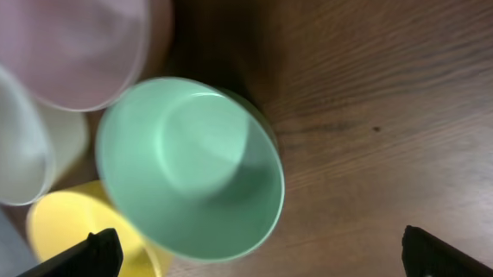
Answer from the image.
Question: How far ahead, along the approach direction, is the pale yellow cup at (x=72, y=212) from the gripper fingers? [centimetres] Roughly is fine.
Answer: 10 cm

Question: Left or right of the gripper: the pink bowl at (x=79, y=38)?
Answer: left

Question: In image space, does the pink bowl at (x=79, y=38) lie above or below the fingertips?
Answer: above

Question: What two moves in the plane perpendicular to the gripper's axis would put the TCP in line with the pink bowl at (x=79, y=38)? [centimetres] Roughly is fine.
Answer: 13 cm to the left, 5 cm up

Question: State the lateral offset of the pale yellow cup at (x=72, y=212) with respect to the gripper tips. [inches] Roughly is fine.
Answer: 5 in to the left

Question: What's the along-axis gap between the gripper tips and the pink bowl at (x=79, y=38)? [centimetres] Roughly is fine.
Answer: 15 cm

